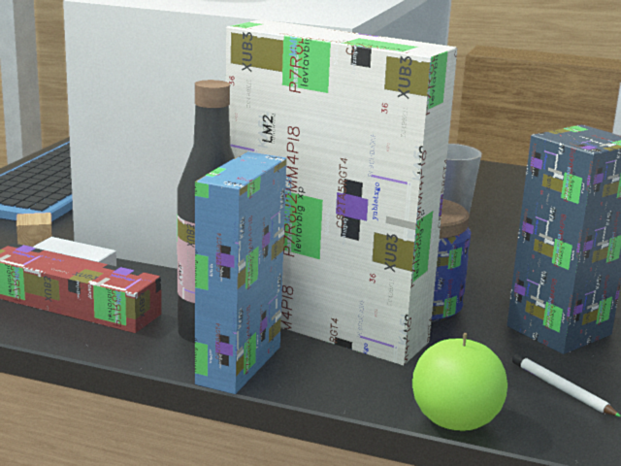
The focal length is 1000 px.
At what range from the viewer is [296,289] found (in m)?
0.908

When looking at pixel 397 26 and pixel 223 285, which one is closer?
pixel 223 285

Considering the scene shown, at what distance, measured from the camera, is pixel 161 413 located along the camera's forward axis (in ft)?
7.739

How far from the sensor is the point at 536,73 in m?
3.321

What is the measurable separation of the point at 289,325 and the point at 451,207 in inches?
7.70

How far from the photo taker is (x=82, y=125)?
102.7 cm

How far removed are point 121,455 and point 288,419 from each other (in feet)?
4.850

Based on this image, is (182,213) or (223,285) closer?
(223,285)

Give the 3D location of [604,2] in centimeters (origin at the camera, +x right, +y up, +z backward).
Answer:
(106.6, 83.7, -361.6)

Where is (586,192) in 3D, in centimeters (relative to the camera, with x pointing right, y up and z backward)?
(23.6, 3.4, -85.0)

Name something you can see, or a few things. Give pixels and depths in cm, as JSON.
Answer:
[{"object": "pen", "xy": [564, 385], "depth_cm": 83.8}]

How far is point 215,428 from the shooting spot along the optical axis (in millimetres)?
2306

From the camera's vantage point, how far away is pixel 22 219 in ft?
3.496

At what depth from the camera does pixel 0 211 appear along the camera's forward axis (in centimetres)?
115.7

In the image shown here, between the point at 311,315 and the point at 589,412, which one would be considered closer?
the point at 589,412

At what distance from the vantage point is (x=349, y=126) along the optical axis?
0.829 metres

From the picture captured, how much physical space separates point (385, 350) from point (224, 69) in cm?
31.1

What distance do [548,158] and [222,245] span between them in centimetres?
30.5
